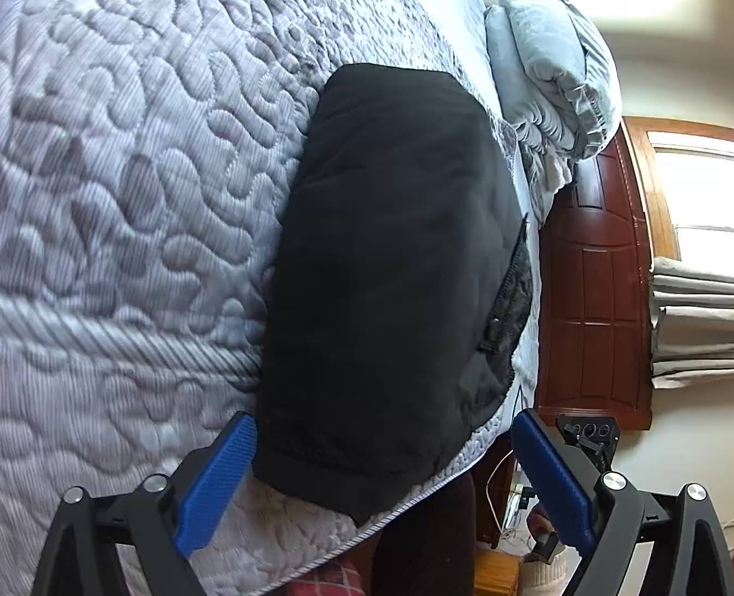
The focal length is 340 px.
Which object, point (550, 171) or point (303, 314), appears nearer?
point (303, 314)

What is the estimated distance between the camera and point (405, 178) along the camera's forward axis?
150 mm

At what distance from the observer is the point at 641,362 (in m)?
1.188

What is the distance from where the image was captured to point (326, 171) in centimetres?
16.4

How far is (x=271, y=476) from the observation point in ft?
0.425

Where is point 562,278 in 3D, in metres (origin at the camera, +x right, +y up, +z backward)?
(0.901, 0.104, -1.373)

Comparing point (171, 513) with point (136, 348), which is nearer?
point (171, 513)

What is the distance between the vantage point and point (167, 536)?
0.049 metres

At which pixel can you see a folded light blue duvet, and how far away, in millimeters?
(553, 74), 774 millimeters

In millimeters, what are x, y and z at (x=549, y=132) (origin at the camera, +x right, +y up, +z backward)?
(661, 626, -1005)

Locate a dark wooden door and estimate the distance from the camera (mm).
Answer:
(591, 297), 1314 mm

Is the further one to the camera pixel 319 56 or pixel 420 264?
pixel 319 56

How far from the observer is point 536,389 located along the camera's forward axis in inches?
53.88

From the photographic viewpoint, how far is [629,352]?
1215 mm

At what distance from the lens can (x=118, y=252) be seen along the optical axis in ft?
0.338

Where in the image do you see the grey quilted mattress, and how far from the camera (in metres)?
(111, 193), 0.097 metres

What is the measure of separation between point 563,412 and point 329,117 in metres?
1.598

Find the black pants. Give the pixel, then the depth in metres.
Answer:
[390,275], 0.138 metres

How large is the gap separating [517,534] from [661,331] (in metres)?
1.249

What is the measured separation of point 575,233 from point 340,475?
64.72 inches

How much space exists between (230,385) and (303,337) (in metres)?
0.050
